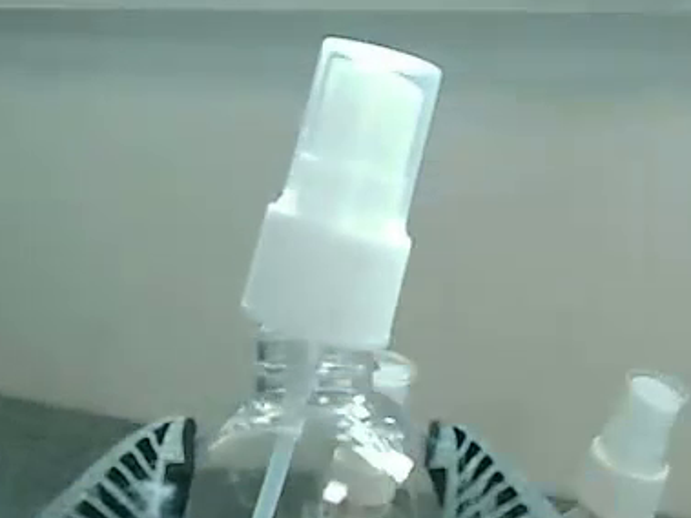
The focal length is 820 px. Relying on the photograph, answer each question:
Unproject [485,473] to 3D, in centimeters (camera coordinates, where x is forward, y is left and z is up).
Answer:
(10.8, -1.9, -2.8)

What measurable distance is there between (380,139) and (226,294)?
0.344 metres

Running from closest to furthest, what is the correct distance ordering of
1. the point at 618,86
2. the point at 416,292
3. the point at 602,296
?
the point at 618,86, the point at 602,296, the point at 416,292

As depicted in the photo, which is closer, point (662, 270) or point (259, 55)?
point (662, 270)

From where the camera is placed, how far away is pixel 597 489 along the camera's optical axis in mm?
233

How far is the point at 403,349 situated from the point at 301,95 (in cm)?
13.8

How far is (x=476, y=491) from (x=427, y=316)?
0.308m

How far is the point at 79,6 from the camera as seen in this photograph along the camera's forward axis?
16.13 inches

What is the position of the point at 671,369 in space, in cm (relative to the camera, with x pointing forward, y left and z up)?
(38.1, -15.1, -5.1)

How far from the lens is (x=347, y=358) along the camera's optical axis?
0.381 feet

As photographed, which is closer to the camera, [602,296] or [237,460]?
[237,460]

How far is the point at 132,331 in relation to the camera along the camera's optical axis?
18.76 inches

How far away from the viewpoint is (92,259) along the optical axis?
0.471 m

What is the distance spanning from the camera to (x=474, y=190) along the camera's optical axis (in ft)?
1.267

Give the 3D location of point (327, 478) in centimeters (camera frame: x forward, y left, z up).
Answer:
(11.0, 0.2, -3.0)

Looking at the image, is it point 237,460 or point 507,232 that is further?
point 507,232

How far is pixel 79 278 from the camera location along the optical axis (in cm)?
47.7

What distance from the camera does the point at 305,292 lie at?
0.378 feet

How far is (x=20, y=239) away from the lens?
483mm

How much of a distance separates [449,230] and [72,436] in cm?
25.0

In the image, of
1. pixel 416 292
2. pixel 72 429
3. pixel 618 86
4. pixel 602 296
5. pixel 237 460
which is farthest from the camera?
pixel 72 429

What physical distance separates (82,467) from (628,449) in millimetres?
315

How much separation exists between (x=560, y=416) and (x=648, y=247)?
0.095 m
